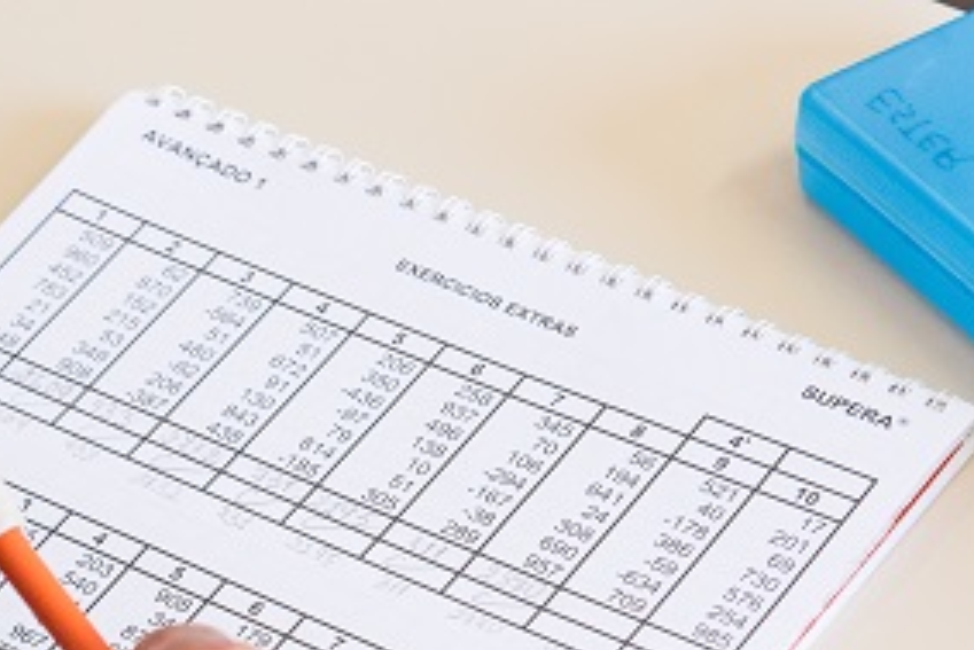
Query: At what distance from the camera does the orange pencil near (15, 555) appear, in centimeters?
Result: About 90.0 centimeters from the camera.
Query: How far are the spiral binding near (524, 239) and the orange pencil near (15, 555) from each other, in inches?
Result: That's roughly 8.2 inches.
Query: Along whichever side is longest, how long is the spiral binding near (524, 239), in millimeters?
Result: 210 millimeters.
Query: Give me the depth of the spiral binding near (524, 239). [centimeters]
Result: 104.8 centimeters from the camera.
